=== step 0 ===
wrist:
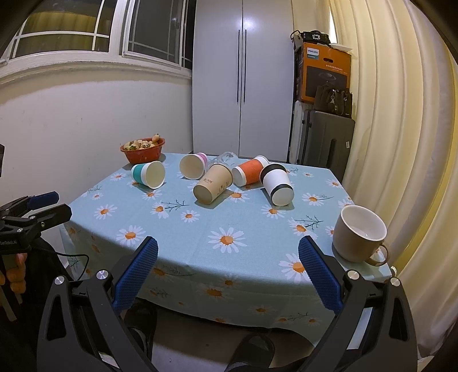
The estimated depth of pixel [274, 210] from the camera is 38 cm.
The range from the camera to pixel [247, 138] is 172 cm.
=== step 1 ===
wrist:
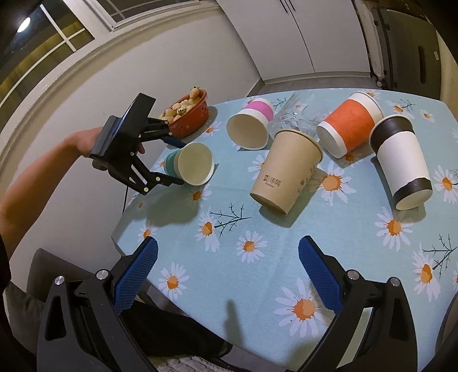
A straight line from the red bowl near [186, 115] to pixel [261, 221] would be 32 cm long.
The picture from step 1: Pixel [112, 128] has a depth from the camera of 23 cm.
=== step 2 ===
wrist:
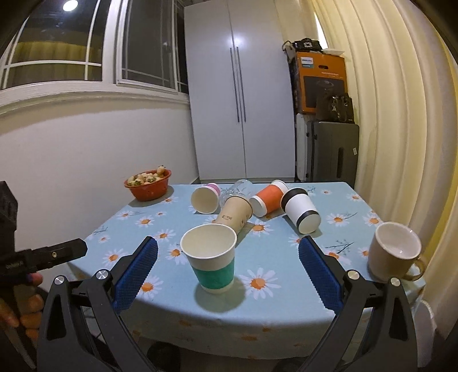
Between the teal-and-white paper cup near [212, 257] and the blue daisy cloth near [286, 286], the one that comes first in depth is the teal-and-white paper cup.
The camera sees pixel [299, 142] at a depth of 151 cm.
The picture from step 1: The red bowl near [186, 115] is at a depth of 40 cm.
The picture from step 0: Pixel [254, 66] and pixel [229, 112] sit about 54 cm from each other.
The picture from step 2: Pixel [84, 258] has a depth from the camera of 29 cm.
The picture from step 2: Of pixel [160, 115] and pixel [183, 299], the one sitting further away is pixel [160, 115].
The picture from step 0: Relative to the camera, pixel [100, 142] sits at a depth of 71 cm.
